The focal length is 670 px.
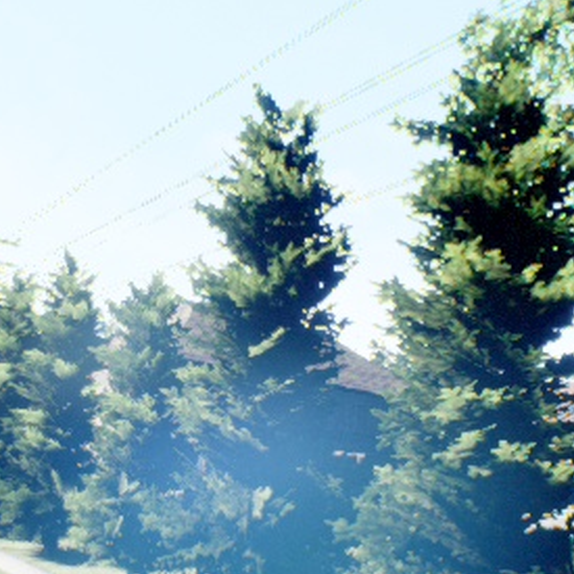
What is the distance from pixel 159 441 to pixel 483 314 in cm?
1030

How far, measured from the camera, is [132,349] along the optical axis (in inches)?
775

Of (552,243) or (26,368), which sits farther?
(26,368)

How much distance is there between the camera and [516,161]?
1137 centimetres

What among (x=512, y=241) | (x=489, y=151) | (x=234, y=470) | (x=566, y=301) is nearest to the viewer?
(x=566, y=301)

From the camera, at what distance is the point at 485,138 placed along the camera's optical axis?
11.9 meters

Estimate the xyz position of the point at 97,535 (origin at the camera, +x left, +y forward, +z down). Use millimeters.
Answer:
(5334, 17452, 7023)

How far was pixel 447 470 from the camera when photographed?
389 inches

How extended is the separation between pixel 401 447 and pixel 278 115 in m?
8.87

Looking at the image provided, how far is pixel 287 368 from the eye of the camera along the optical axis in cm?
1534

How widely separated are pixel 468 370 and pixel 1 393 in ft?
70.2

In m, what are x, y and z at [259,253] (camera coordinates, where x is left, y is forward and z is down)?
(0.72, 15.75, -0.67)

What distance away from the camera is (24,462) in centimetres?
2347

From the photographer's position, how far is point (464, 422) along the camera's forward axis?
10896 millimetres

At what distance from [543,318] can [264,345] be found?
5.37 metres

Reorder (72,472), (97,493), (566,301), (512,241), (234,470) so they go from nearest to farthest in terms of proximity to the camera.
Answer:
(566,301)
(512,241)
(234,470)
(97,493)
(72,472)

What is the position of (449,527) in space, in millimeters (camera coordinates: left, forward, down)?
(-2328, 9874, 3552)

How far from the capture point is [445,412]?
411 inches

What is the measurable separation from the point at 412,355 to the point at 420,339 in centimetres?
45

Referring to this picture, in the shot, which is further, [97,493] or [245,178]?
[97,493]

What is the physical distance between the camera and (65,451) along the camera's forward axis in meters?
21.5

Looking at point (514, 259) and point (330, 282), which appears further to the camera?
point (330, 282)

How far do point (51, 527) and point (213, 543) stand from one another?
37.7 feet
